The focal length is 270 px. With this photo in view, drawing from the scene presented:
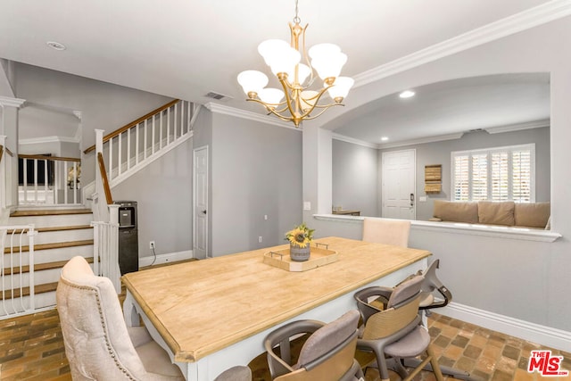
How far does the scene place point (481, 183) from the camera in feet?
19.7

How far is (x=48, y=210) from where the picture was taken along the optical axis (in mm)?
3936

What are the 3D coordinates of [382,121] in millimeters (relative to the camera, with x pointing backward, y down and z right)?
(-5258, -1353, 1906)

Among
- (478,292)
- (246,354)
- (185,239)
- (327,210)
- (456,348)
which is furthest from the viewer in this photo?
(185,239)

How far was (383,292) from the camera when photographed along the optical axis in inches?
61.1

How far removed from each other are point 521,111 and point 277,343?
573 cm

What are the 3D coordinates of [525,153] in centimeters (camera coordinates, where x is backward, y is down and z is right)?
(-546, -77, 490)

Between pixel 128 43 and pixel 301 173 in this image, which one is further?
pixel 301 173

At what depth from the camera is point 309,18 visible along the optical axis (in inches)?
86.4

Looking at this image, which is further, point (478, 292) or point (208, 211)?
point (208, 211)

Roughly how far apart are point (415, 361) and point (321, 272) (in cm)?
100

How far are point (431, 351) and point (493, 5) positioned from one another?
8.28 feet

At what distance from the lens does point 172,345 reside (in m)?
0.88

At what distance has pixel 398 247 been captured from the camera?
2.31 metres

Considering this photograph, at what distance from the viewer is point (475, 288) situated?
2520mm

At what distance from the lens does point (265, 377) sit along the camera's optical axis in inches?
70.9

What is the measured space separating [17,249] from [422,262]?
4.34 m

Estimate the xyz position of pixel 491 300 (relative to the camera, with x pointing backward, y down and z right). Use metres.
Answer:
(-2.43, 1.00, 1.87)

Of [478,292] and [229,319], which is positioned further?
[478,292]

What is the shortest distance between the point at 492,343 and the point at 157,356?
8.25 ft

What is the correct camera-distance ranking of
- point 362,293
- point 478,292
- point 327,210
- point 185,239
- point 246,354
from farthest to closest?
point 185,239, point 327,210, point 478,292, point 362,293, point 246,354

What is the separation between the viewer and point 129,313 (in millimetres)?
1492

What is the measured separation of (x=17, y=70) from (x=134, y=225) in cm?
316
